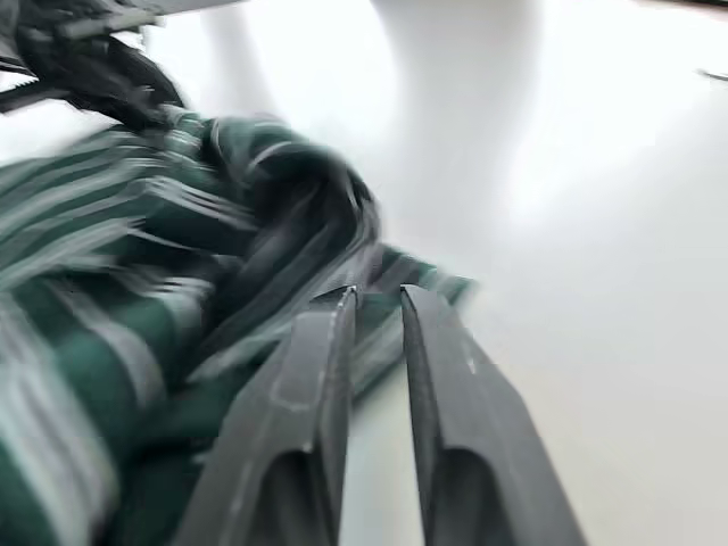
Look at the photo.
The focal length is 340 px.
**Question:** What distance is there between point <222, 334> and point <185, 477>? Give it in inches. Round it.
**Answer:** approx. 2 in

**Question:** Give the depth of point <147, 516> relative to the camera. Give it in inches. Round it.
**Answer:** approx. 4 in

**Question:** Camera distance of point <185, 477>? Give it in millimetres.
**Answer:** approx. 113 mm

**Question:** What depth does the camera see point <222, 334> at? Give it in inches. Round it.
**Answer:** approx. 6 in

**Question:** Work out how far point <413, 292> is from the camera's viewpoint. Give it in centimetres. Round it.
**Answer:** approx. 8 cm

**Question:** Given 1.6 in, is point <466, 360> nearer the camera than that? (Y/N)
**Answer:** N

